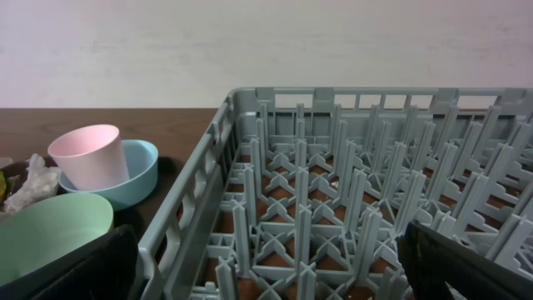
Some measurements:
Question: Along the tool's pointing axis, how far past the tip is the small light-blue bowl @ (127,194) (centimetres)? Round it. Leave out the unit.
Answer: 21

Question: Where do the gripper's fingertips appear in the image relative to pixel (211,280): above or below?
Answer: Above

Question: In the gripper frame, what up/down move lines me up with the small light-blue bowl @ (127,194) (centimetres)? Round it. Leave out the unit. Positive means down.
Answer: 12

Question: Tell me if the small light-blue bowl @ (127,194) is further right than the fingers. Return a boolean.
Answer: False

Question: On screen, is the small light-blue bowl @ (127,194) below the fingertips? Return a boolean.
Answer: False

